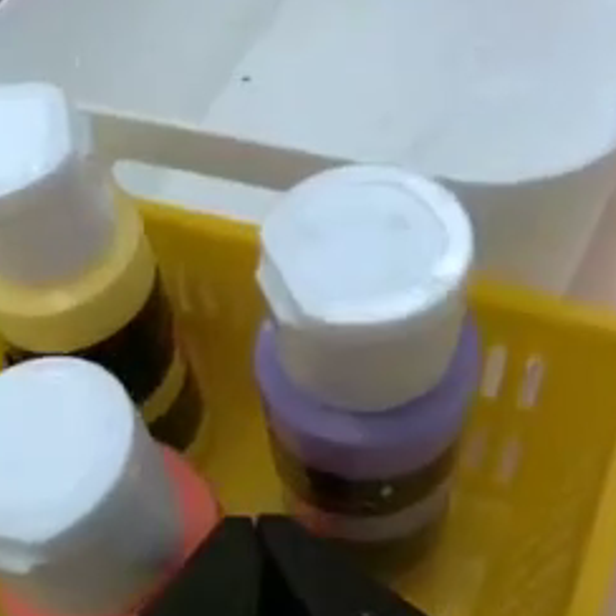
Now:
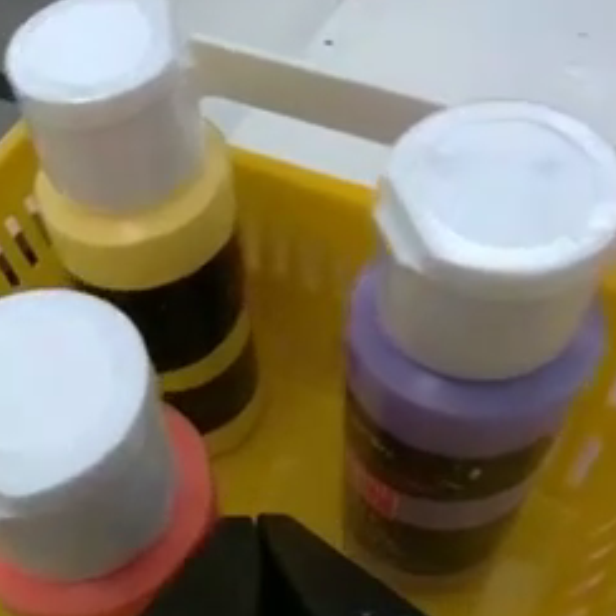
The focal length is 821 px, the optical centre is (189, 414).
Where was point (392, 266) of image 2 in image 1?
[278, 325]
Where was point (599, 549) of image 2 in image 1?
[528, 539]
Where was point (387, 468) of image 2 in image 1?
[315, 493]
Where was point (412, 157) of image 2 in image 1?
[282, 225]
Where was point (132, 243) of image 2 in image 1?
[62, 311]
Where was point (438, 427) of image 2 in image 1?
[343, 456]
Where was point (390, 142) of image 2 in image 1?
[281, 192]
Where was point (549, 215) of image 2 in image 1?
[402, 269]
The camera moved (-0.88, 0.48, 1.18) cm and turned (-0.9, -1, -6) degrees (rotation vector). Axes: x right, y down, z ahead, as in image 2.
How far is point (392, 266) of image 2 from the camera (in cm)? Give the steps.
Same point in image 1: (278, 325)
Lens distortion: small
With the camera's turn undone = (278, 325) rotated by (0.9, 1, 6) degrees = (302, 322)
Disparity in x = 302 − 392 = -90 px
Pixels from centre = 302 − 189 = 113 px
Depth = (focal length × move right − pixels from centre × move ahead) / disparity = (821 × (-0.88) − 113 × 1.18) / (-90) = (-722.48 − 133.34) / (-90) = -855.82 / (-90) = 9.5 cm
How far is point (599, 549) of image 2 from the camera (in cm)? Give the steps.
Same point in image 1: (528, 539)
Lens distortion: small
With the camera's turn undone = (528, 539) rotated by (0.9, 1, 6) degrees = (530, 562)
Disparity in x = 530 − 599 = -69 px
Pixels from centre = 530 − 189 = 341 px
Depth = (focal length × move right − pixels from centre × move ahead) / disparity = (821 × (-0.88) − 341 × 1.18) / (-69) = (-722.48 − 402.38) / (-69) = -1124.86 / (-69) = 16.3 cm
